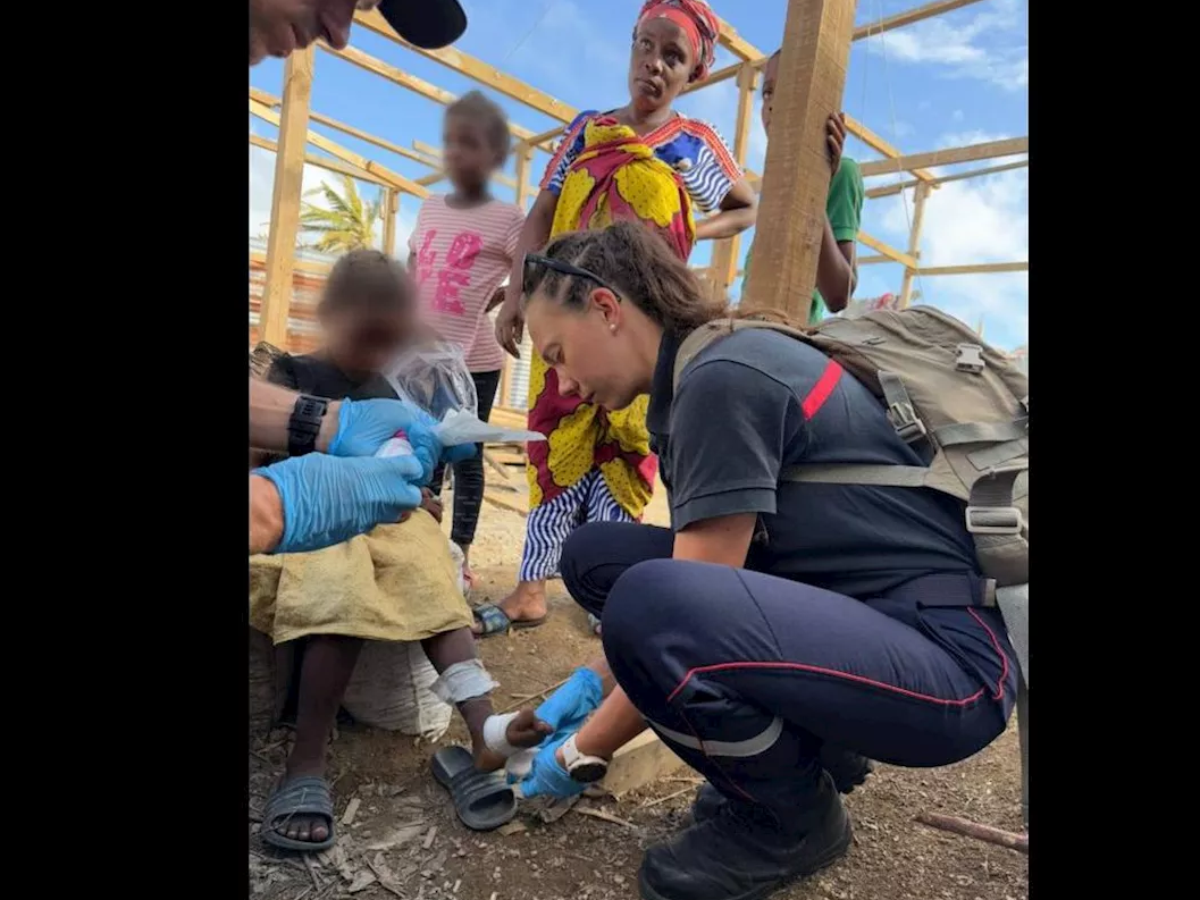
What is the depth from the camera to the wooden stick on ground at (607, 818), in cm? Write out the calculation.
Edge pixels: (577, 807), (638, 826)
True span parallel to the image plane ~ 12.9 cm
Apparent span = sqrt((638 - 577)**2 + (826 - 807)**2) = 64 px
Focal length ~ 800 px
Distance = focal length * true span / apparent span = 800 * 12.9 / 64 = 161.2 cm
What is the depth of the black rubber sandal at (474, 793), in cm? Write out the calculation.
Edge pixels: (451, 745), (499, 827)
True span parallel to the image plane ~ 18.8 cm
Apparent span = sqrt((499 - 451)**2 + (827 - 745)**2) = 95 px
Distance = focal length * true span / apparent span = 800 * 18.8 / 95 = 158.3 cm
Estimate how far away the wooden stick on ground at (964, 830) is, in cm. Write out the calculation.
Edge pixels: (915, 816), (1028, 849)
True span parallel to the image plane ~ 24.0 cm
Apparent span = sqrt((1028 - 915)**2 + (849 - 816)**2) = 118 px
Distance = focal length * true span / apparent span = 800 * 24.0 / 118 = 162.7 cm
